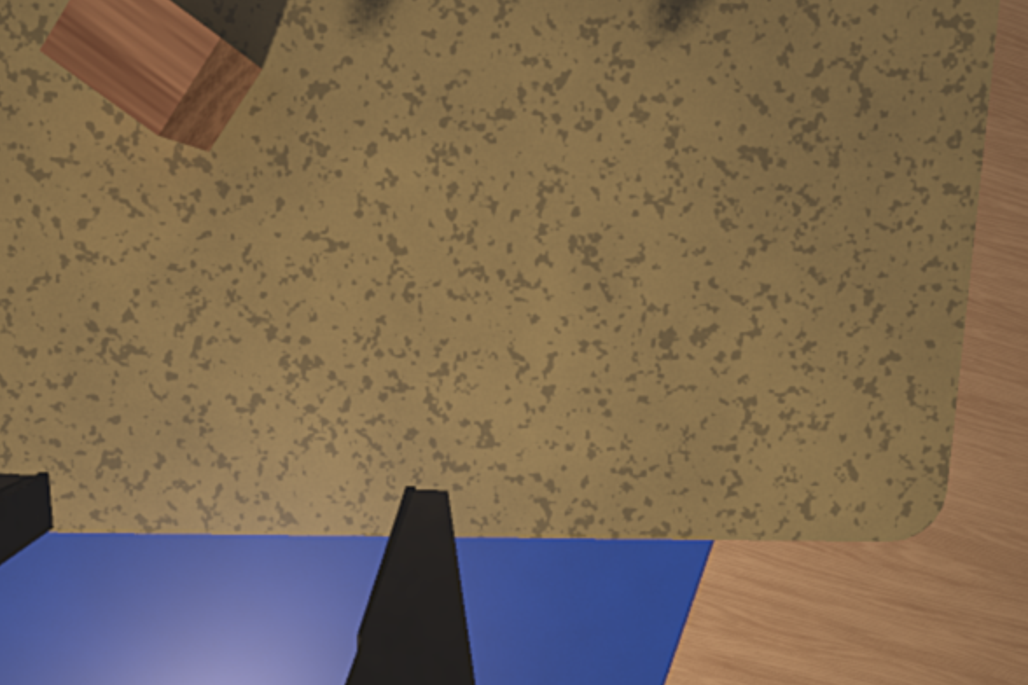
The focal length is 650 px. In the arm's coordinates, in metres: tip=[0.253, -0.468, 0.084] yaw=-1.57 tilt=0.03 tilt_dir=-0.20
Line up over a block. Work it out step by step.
Block: pixel (149, 56)
Going straight down, the gripper lands at: (324, 408)
Gap right in the picture ≈ -0.033 m
Gap up in the picture ≈ 0.088 m
Picture right, in the arm's axes = (cos(yaw), sin(yaw)) = (cos(-1.57), sin(-1.57)) = (0.001, -1.000)
Picture up, in the arm's axes = (-sin(yaw), cos(yaw)) = (1.000, 0.001)
Move = gap right × picture right + gap up × picture up = -0.033 × (0.001, -1.000) + 0.088 × (1.000, 0.001) = (0.088, 0.033) m
Goal = tip + move = (0.253, -0.468) + (0.088, 0.033) = (0.341, -0.435) m
Distance to move = √(0.088² + 0.033²) = 0.094 m
Lined up before moving (within 0.02 m)? 0.094 ≥ 0.02, so no
